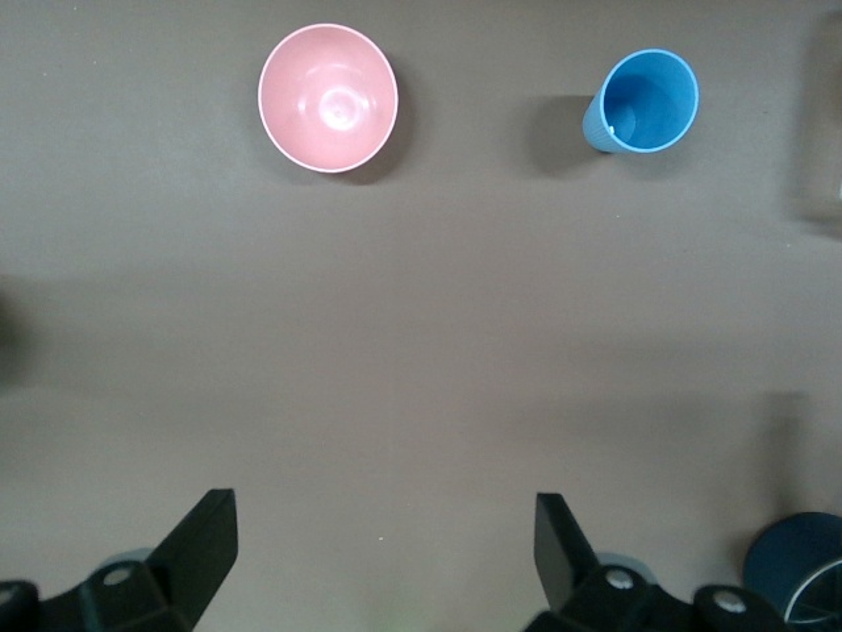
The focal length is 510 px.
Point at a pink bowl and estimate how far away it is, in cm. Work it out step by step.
Pixel: (329, 86)
Edges: (276, 46), (380, 150)
Apparent span = sqrt((380 - 276)^2 + (150 - 46)^2) = 147 px
Actual span: about 13.7 cm
Depth = focal length * actual span / apparent span = 510 * 13.7 / 147 = 47.5 cm
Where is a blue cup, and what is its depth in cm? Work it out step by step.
Pixel: (645, 108)
Edges: (640, 52), (640, 152)
Apparent span = 152 - 52 = 100 px
Actual span: about 9.2 cm
Depth = focal length * actual span / apparent span = 510 * 9.2 / 100 = 46.9 cm
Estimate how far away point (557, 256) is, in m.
0.561
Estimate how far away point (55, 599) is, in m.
0.106
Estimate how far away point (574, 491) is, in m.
0.611
